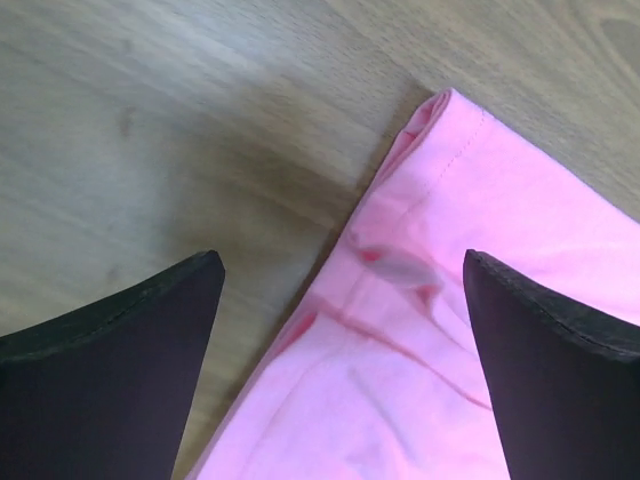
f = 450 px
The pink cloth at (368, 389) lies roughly 8.2 centimeters from the fingertips.
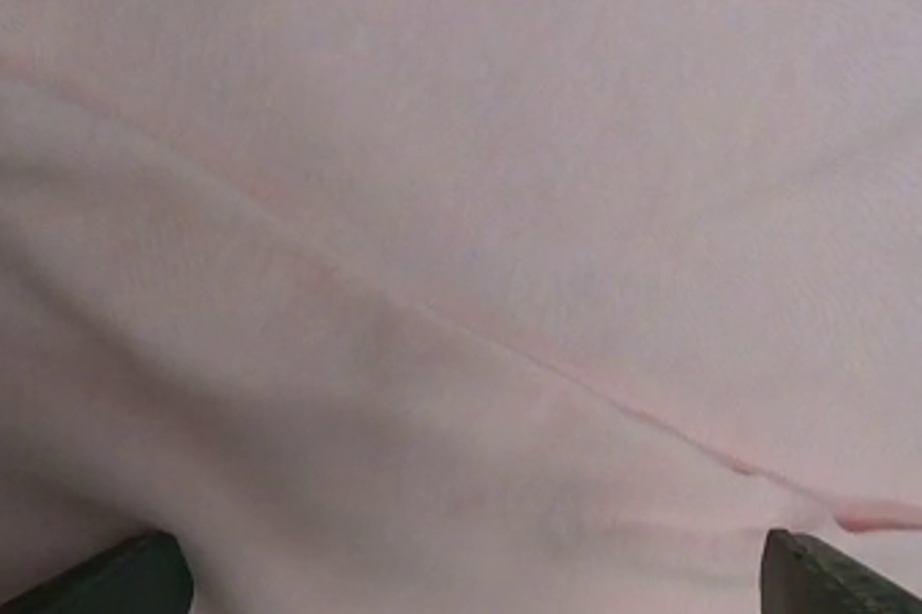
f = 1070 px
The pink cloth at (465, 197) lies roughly 5.9 centimeters from the fingertips.
